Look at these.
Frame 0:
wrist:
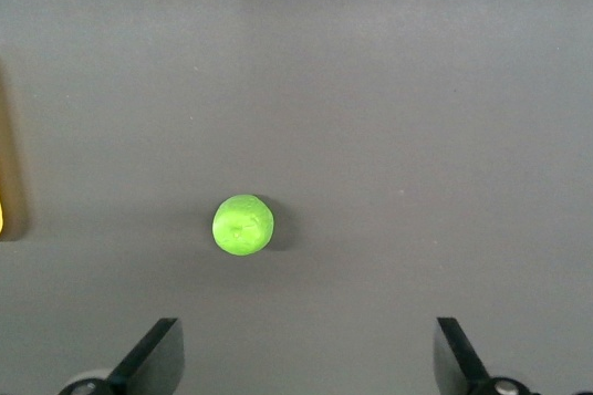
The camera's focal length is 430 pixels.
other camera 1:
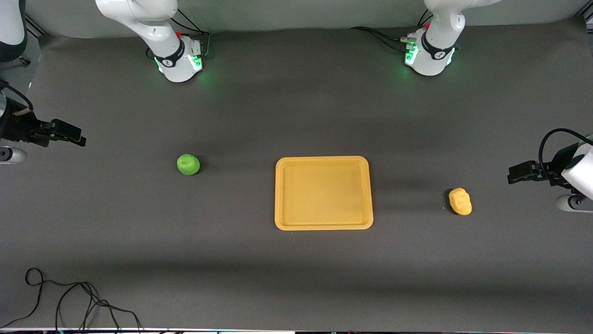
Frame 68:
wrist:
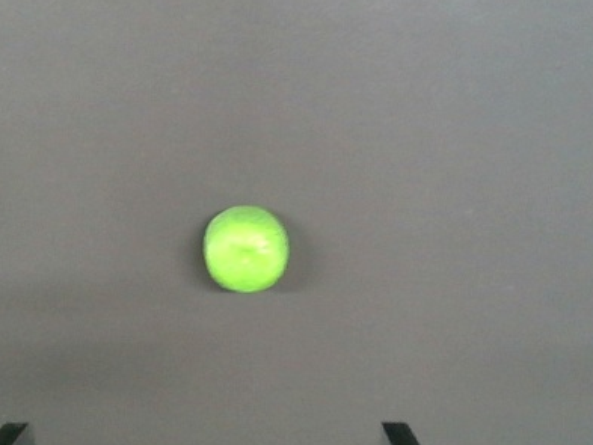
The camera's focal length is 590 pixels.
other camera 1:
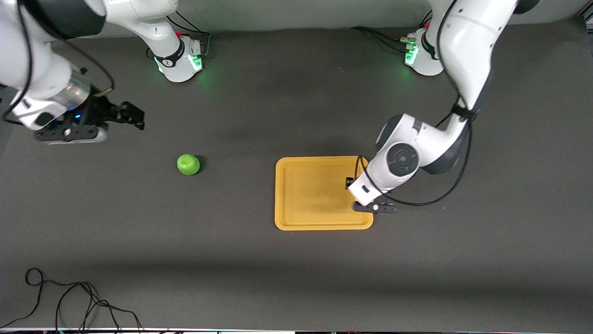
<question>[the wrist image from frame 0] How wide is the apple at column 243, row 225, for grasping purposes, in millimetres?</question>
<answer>81</answer>
